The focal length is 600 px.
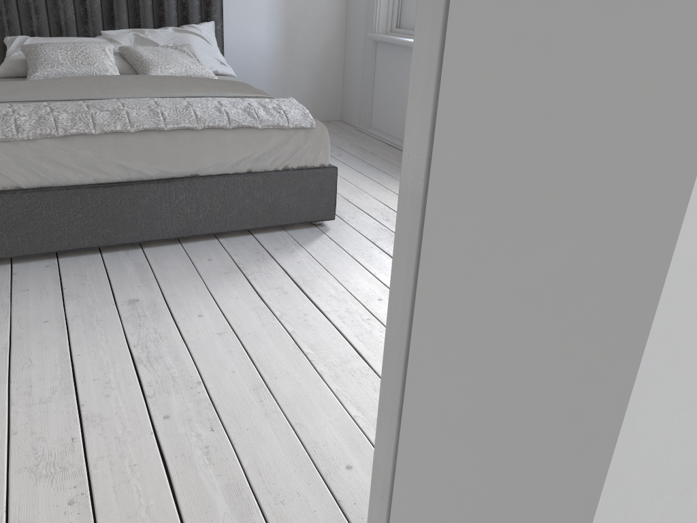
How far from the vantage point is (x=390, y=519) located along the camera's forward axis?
66 cm

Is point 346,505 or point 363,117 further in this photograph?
point 363,117

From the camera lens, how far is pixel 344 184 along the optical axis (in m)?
3.82

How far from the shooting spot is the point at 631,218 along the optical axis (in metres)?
0.33

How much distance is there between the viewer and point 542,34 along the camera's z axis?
0.37 m

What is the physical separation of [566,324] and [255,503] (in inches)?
48.1

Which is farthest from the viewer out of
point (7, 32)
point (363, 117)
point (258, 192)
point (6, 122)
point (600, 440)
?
point (363, 117)

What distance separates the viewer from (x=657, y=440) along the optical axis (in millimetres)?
387

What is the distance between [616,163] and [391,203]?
126 inches

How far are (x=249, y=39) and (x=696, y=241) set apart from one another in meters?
5.19

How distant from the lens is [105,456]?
60.5 inches

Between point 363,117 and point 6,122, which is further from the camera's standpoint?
point 363,117

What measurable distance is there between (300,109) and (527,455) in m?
2.65

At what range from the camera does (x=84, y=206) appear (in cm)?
254

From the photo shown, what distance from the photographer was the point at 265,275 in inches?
101

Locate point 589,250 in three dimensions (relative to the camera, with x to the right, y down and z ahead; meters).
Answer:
(0.15, -0.01, 0.36)

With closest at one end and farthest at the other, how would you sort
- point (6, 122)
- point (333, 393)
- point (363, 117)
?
point (333, 393), point (6, 122), point (363, 117)

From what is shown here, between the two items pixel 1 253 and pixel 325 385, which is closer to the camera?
pixel 325 385

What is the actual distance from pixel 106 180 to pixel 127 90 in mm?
824

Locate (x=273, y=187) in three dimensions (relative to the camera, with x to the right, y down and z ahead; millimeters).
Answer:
(-361, -344, 2896)

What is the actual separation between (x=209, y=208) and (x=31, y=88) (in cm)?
114

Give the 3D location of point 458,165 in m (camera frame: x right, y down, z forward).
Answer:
(0.09, -0.07, 0.47)

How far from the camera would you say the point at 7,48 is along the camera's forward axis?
3830 mm
